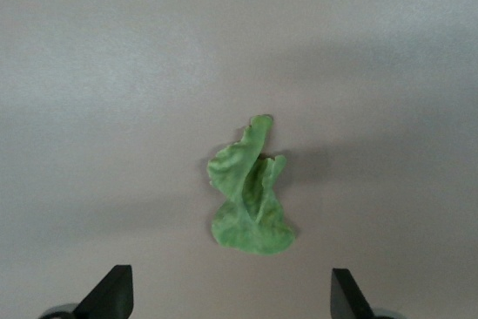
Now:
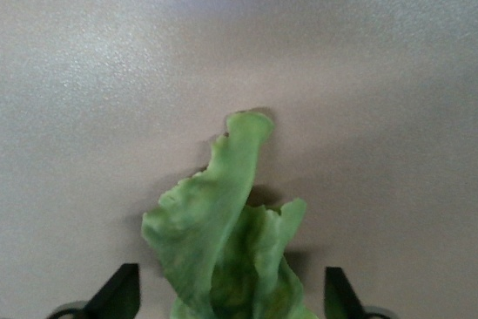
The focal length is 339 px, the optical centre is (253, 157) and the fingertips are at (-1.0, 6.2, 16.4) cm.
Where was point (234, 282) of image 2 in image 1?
[251, 194]
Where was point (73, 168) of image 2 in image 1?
[171, 138]
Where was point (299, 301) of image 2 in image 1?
[280, 215]
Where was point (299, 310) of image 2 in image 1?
[279, 220]
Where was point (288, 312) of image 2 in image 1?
[274, 217]
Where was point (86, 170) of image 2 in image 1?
[178, 139]
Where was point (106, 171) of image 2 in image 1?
[188, 140]
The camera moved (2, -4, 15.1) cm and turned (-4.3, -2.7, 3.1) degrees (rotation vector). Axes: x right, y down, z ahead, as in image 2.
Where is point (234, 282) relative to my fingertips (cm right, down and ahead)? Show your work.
Same point in image 1: (251, 194)
Lens distortion: small
With the camera's turn undone = (251, 194) rotated by (4.3, 2.7, -3.1) degrees = (268, 168)
Shift in y = 168 - 282 = -114 px
Pixels from centre = 168 - 157 = 11 px
Depth = (focal length · move down - pixels from centre · move ahead) / shift = (339 · (-4) - 11 · 15.1) / (-114) = (-1356 - 166.1) / (-114) = -1522.1 / (-114) = 13.4 cm
Right of the camera = (x - centre x) · depth / focal length = (234 - 253) · 13.4 / 339 = -0.8 cm
Down from the camera = (y - centre y) · depth / focal length = (282 - 157) · 13.4 / 339 = 4.9 cm
Offset = (right, down, depth) - fingertips = (-0.8, 4.9, 13.4) - (-1.0, 6.2, 16.4) = (0.2, -1.3, -3.0) cm
Between the fingers? maybe
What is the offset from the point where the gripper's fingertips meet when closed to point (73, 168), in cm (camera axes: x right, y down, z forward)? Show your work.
Same point in image 1: (171, 138)
Lens distortion: small
With the camera's turn undone = (171, 138) rotated by (4.3, 2.7, -3.1) degrees = (186, 117)
Shift in x = 186 - 73 = 113 px
Pixels from centre = 186 - 253 = -67 px
Depth = (focal length · move right - pixels from centre · move ahead) / shift = (339 · 2 - (-67) · 15.1) / 113 = (678 - (-1011.7)) / 113 = 1689.7 / 113 = 15.0 cm
Right of the camera = (x - centre x) · depth / focal length = (73 - 253) · 15.0 / 339 = -8.0 cm
Down from the camera = (y - centre y) · depth / focal length = (168 - 157) · 15.0 / 339 = 0.5 cm
Offset = (right, down, depth) - fingertips = (-8.0, 0.5, 15.0) - (-1.0, 6.2, 16.4) = (-7.0, -5.7, -1.4) cm
Between the fingers? no
